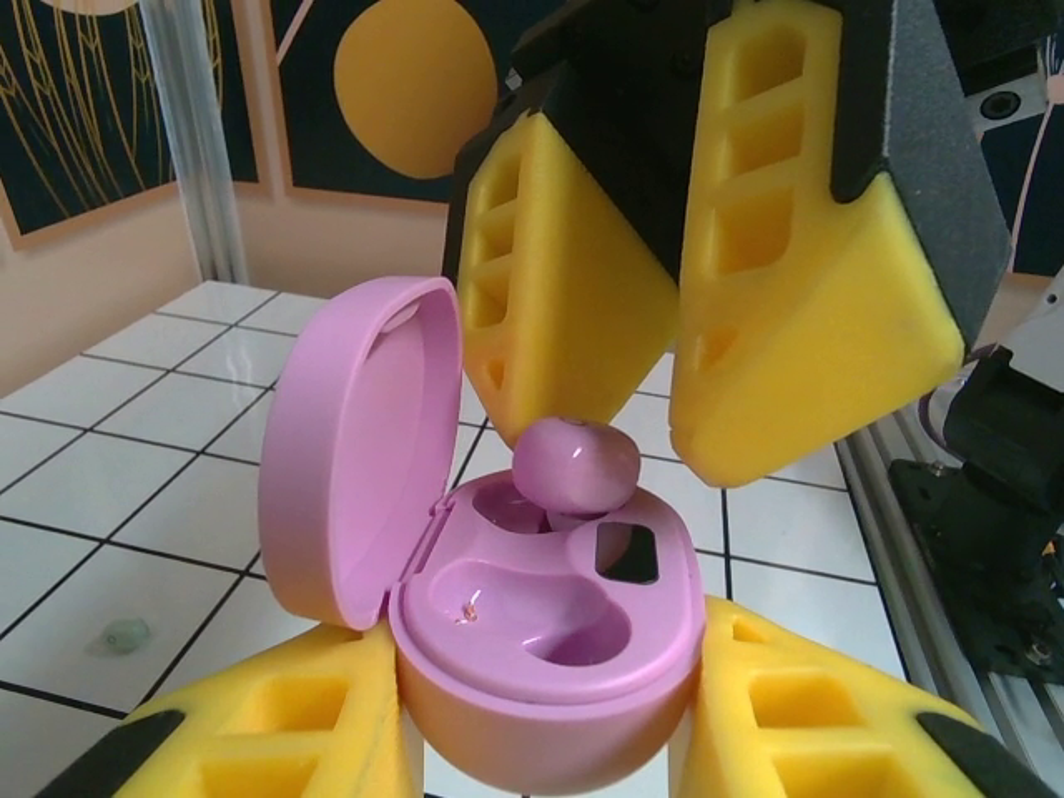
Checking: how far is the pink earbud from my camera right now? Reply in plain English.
0.095 m or so.
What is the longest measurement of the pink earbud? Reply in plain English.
I'd guess 0.019 m.
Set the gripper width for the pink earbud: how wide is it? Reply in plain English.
0.014 m or so.
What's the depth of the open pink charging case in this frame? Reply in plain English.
The camera is 0.084 m from the open pink charging case.
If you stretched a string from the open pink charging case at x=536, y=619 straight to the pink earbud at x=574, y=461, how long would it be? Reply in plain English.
Straight line: 0.023 m.
